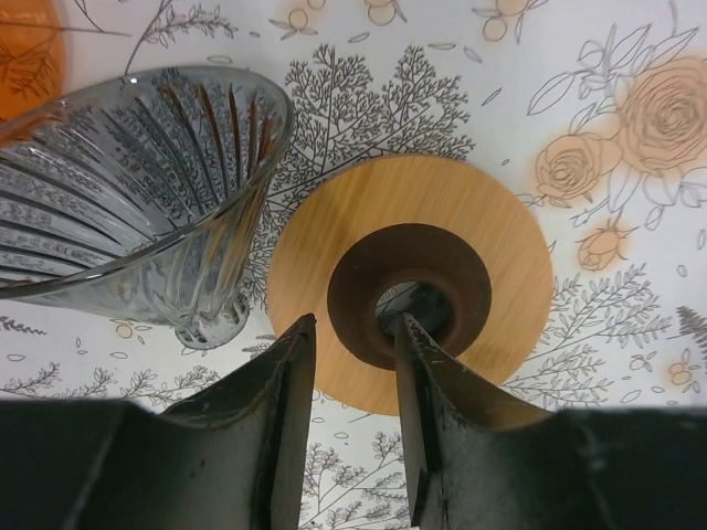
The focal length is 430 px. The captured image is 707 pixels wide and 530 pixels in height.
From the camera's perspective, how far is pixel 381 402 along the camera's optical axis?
0.666ft

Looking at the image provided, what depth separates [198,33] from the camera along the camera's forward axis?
6.25 inches

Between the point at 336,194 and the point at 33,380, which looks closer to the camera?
the point at 336,194

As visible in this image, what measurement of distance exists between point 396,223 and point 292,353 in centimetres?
8.2

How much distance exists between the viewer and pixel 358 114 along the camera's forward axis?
168 mm

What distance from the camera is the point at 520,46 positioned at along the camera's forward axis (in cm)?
15.9

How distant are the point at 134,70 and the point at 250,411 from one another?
6.07 inches

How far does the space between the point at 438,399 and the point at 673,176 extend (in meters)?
0.162

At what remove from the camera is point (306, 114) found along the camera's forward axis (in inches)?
6.63

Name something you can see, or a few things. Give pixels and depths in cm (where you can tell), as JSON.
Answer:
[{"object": "ribbed glass dripper", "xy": [122, 188]}, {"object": "wooden disc", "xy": [486, 254], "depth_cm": 17.5}]

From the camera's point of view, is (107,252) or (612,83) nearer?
(612,83)

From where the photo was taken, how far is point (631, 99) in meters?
0.165

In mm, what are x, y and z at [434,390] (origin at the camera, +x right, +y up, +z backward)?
(14, -23, -81)

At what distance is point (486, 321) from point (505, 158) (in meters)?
0.068

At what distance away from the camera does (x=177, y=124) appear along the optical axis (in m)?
0.170

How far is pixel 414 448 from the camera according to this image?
8.9 centimetres

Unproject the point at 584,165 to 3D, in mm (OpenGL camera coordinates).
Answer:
(91, 41, -174)

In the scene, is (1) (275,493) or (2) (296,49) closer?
(1) (275,493)
